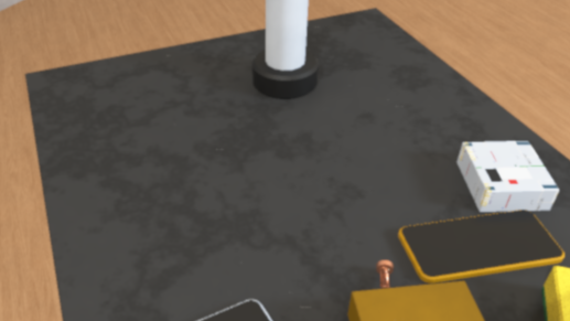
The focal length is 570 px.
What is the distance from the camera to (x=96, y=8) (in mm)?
2742

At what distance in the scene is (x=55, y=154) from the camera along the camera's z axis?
659mm

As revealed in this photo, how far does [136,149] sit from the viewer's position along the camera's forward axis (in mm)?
671

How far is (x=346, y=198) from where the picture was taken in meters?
0.613

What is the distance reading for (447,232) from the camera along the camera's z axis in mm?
566

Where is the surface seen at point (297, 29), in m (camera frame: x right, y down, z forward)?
(0.014, -0.163, 0.721)

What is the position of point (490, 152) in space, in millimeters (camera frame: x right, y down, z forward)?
(222, -7, 633)

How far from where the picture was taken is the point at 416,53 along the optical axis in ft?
2.841

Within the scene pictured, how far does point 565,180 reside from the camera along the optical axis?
646 mm

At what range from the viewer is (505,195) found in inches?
23.17

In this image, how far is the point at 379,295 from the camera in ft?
1.544
